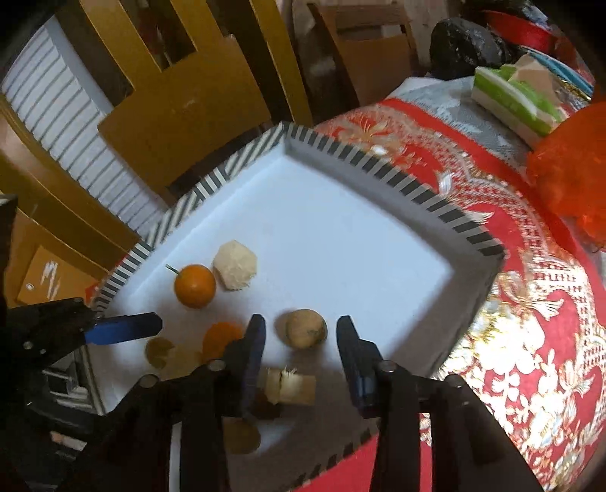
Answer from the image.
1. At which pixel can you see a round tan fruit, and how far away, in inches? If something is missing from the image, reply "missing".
[306, 328], 5.0 in
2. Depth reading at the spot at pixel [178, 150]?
About 18.6 in
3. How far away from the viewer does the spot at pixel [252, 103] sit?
About 19.0 in
